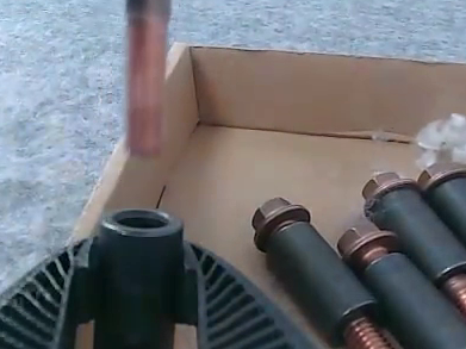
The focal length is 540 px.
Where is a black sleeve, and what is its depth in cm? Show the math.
Location: (138, 309)
Edge pixels: (92, 294), (184, 294)
Apparent size = 184 − 92 = 92 px
Physical size ≈ 2.0 cm
Distance from the camera = focal length × physical size ÷ apparent size = 540 × 2.0 ÷ 92 = 11.7 cm
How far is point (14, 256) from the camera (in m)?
0.190
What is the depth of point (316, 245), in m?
0.163
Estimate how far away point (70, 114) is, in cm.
25.6
